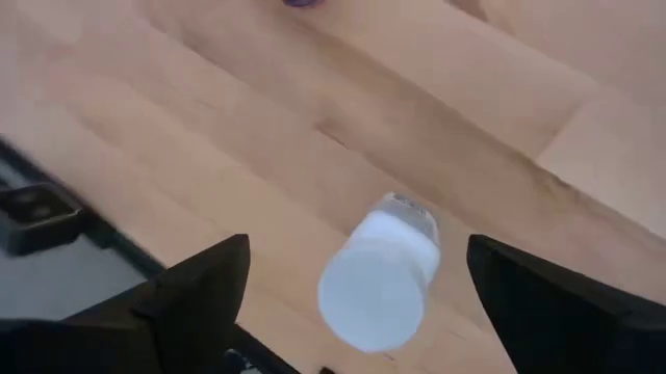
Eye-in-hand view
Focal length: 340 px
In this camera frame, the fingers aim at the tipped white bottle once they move down.
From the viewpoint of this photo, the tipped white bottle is 11.8 cm away.
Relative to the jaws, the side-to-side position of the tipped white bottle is 0.6 cm right.
